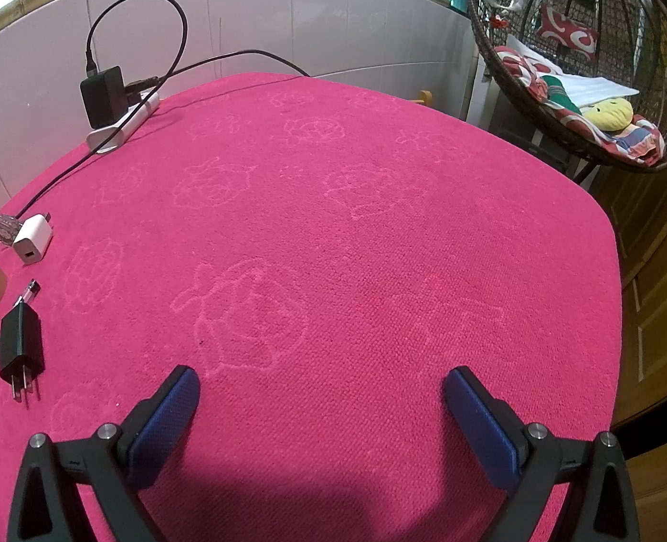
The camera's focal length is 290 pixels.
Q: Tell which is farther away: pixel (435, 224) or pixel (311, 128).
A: Pixel (311, 128).
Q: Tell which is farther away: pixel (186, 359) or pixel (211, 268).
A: Pixel (211, 268).
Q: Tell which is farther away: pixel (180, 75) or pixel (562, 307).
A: Pixel (180, 75).
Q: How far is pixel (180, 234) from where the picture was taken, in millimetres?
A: ~163 mm.
